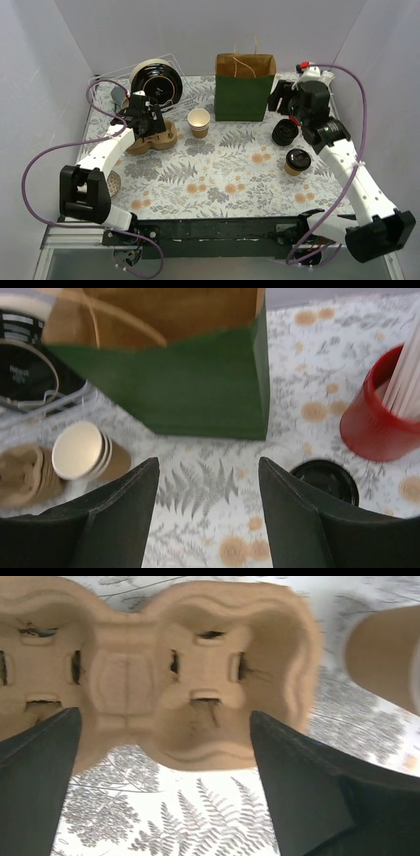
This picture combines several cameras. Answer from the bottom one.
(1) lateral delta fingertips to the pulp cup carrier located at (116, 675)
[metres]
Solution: 0.024 m left, approximately.
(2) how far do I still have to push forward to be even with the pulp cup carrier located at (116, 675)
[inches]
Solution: 0.9 in in the pointing direction.
